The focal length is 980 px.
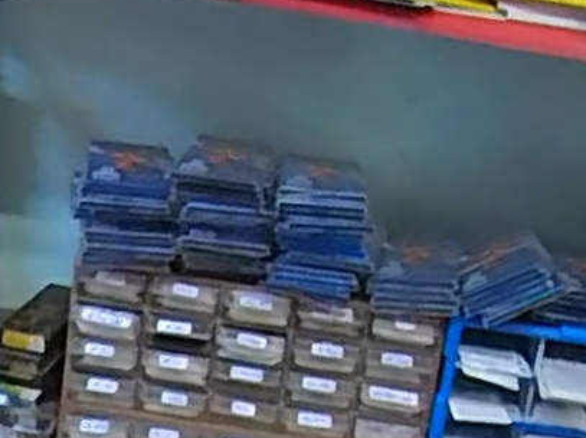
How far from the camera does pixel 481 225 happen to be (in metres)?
1.449

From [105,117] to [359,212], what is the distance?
621 millimetres

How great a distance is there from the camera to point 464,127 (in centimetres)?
150.4

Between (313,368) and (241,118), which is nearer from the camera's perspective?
(313,368)

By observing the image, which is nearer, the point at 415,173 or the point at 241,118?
the point at 415,173

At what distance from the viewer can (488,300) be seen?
53.15 inches

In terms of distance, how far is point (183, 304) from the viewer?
4.602 feet

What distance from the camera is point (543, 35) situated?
123.2cm

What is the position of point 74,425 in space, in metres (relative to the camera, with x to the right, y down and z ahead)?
(-0.323, 0.304, 1.471)

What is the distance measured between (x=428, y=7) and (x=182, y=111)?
65.3 cm

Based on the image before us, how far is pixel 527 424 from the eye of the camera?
139.7 centimetres

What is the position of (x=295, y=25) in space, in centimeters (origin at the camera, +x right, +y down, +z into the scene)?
(0.5, -33.1, 165.7)

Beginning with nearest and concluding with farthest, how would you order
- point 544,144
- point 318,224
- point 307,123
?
point 318,224
point 544,144
point 307,123

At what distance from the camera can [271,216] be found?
130.0 cm

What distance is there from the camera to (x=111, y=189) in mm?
1341

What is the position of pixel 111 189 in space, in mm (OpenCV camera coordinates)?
(-248, -41, 1341)

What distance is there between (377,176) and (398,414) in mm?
373

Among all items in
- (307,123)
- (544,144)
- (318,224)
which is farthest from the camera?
(307,123)

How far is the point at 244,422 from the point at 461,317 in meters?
0.350

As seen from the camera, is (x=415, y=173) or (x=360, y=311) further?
(x=415, y=173)

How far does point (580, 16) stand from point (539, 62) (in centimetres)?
33.9

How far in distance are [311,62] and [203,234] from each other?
44.1 cm

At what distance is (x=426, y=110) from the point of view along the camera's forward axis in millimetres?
1528
